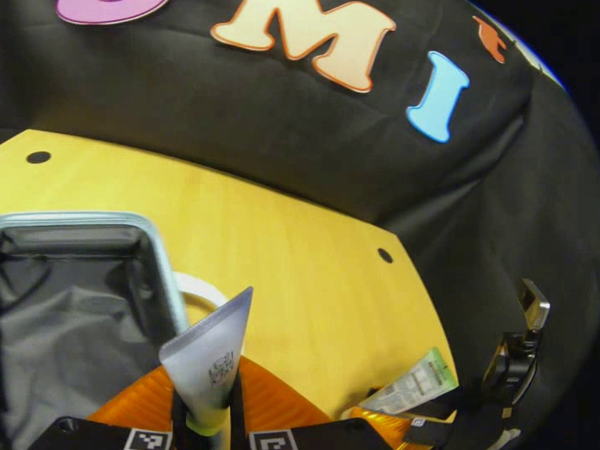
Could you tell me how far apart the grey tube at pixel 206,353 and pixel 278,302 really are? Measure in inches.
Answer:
11.9 inches
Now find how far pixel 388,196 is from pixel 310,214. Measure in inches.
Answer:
9.6 inches
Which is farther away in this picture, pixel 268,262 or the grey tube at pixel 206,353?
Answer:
pixel 268,262
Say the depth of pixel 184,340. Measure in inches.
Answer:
2.6 inches
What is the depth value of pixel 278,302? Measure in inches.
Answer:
14.4 inches
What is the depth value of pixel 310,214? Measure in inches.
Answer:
24.5 inches
